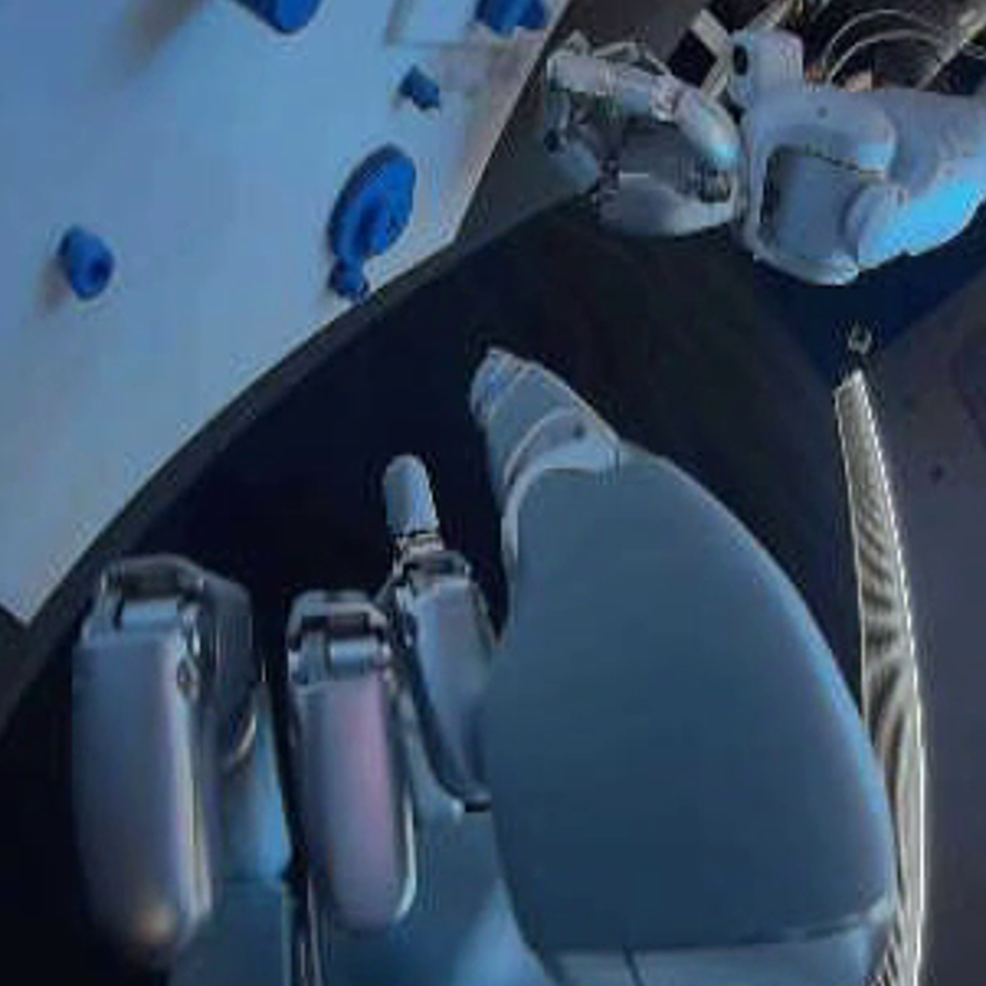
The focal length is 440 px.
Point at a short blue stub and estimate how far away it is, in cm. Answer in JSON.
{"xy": [371, 208], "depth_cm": 20.4}
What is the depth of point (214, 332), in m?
0.171
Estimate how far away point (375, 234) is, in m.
0.215
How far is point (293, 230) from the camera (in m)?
0.177
